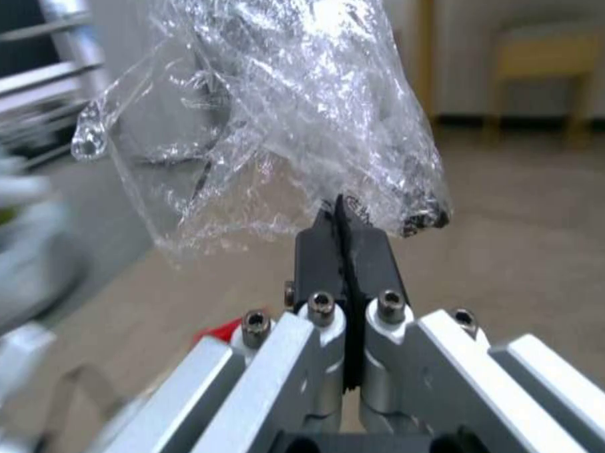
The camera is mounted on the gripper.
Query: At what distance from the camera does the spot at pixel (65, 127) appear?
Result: Around 2.63 m
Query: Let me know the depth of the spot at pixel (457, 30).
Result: Around 1.61 m
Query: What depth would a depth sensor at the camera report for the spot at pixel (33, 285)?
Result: Around 1.15 m
